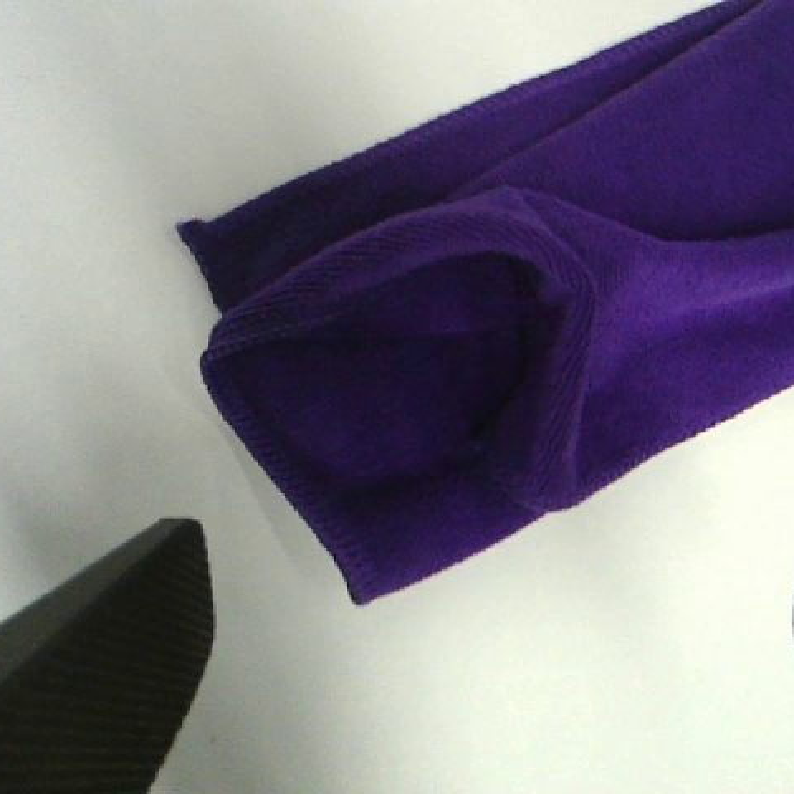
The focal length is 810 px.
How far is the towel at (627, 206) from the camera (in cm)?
21.6
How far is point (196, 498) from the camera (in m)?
0.19
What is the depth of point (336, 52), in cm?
20.7
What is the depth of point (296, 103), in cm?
20.4
